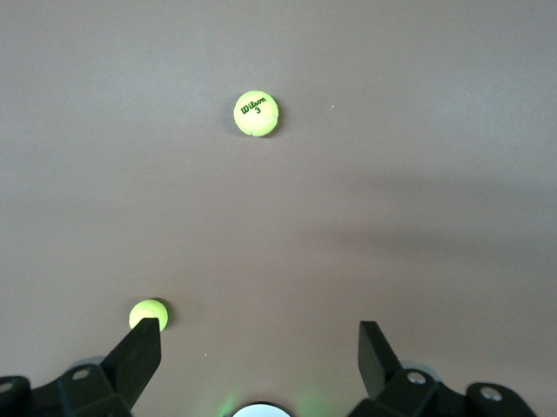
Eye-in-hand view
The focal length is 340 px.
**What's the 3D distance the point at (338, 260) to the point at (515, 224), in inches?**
12.2

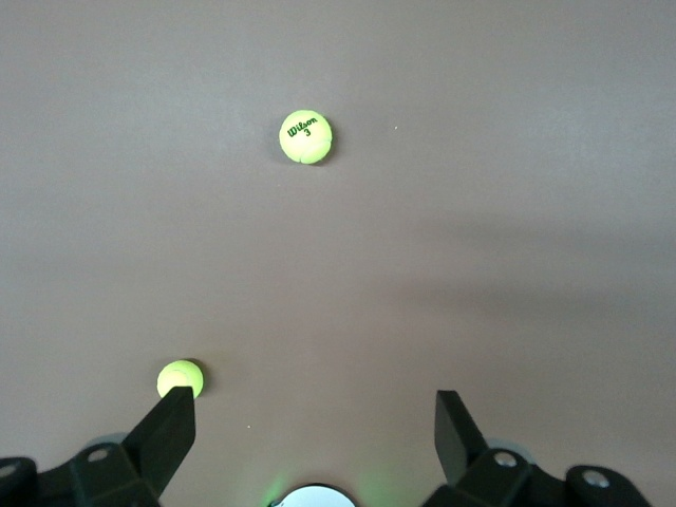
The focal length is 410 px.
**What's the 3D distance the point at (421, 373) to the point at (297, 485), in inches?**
11.8

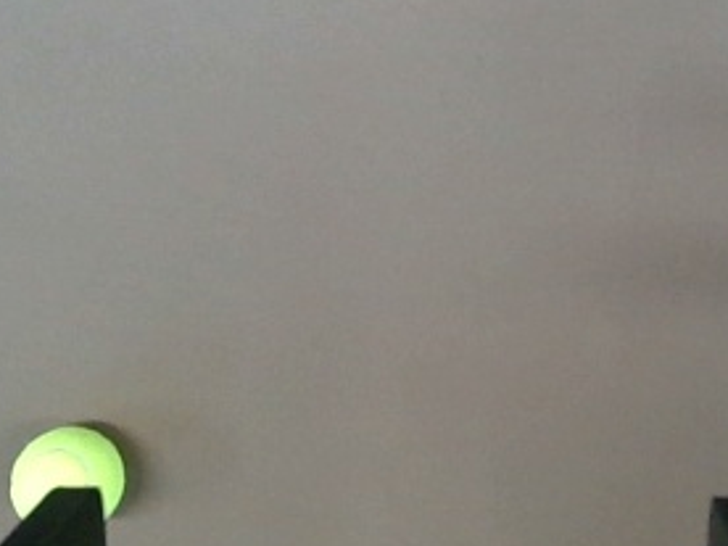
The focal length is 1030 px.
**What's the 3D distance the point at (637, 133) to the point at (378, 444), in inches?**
10.2

